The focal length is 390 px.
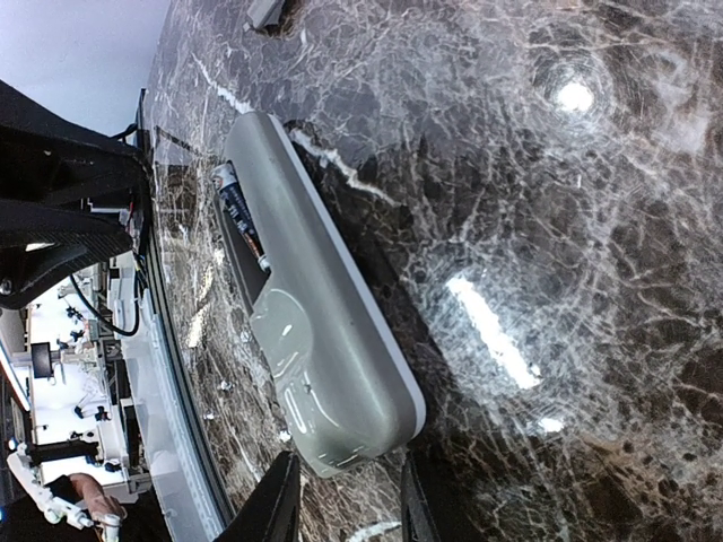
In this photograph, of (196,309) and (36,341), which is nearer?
(196,309)

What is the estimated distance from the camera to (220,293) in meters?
0.208

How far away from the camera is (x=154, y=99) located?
419 mm

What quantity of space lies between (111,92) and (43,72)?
0.125 m

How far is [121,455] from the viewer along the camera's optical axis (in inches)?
32.40

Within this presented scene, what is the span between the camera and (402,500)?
9.7cm

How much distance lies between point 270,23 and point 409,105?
0.342 ft

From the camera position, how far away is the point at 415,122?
3.71 inches

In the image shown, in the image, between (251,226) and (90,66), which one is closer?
(251,226)

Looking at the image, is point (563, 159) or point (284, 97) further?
point (284, 97)

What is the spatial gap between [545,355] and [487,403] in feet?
0.061

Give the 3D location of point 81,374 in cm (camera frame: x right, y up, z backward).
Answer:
(-229.9, -87.7, -268.5)

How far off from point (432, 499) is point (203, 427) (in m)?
0.242

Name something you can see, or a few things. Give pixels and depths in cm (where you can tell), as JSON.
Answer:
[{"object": "remote control", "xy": [327, 339], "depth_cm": 9.4}, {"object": "batteries", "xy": [236, 208], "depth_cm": 12.5}, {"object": "grey battery cover", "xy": [266, 11]}]

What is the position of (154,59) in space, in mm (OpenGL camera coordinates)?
(-285, 308, -454)

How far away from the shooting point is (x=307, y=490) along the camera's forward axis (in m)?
0.145

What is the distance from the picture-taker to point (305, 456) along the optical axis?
0.102m

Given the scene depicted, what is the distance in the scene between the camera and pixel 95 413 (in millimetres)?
2636
